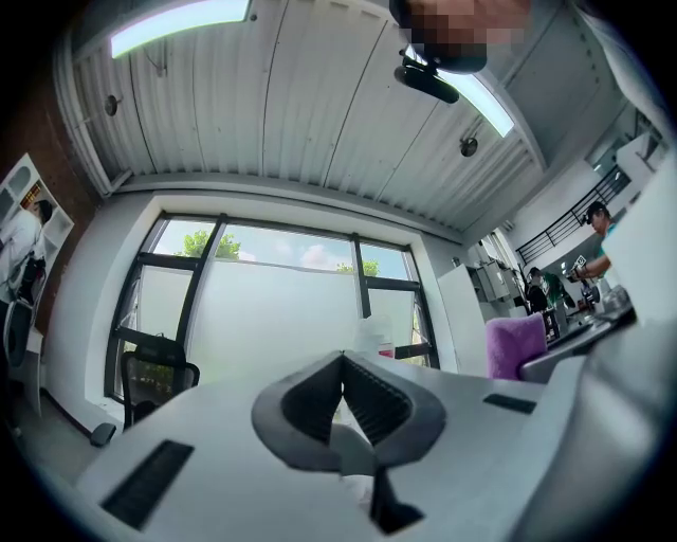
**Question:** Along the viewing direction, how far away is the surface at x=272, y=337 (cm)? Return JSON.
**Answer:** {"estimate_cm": 127.4}

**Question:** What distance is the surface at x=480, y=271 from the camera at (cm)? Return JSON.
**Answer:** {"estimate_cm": 148.5}

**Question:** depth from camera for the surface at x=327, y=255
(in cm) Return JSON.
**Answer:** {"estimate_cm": 186.2}

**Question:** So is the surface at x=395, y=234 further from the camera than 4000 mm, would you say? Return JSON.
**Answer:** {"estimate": false}

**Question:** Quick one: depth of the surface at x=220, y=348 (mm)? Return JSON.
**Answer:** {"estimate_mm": 1086}

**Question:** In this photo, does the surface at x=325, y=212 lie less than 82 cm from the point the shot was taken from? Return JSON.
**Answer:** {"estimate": false}

